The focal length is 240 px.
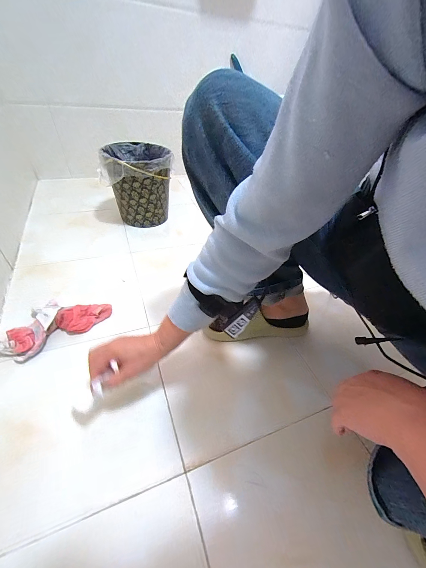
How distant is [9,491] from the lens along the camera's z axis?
341 millimetres

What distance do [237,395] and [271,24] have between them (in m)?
1.514

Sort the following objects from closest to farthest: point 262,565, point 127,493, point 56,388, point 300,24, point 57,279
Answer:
point 262,565, point 127,493, point 56,388, point 57,279, point 300,24

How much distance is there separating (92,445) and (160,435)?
4.15 inches

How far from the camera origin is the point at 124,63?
105.7cm

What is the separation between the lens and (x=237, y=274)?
30.8 cm

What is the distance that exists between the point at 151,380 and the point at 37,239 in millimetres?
638

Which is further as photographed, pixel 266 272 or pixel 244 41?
pixel 244 41

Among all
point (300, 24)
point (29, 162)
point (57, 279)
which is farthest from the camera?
point (300, 24)

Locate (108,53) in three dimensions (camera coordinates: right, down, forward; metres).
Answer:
(-0.400, -0.886, 1.003)

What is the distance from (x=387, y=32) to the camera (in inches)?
4.63

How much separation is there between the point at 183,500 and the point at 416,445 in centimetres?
33.0

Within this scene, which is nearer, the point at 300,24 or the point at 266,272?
the point at 266,272

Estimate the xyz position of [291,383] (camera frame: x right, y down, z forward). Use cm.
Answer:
(16.5, 21.0, 49.2)

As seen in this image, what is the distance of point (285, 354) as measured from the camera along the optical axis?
1.800 feet

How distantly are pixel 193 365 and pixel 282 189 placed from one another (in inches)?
16.02

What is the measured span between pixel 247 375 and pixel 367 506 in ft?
0.870

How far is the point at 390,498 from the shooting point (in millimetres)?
261

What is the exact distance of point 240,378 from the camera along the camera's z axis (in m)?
0.503

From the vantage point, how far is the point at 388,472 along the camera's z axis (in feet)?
0.922

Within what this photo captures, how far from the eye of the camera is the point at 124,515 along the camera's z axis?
1.077ft

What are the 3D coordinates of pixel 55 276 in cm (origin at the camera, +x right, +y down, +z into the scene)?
(-41.9, -1.5, 67.4)

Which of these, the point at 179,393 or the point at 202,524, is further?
the point at 179,393
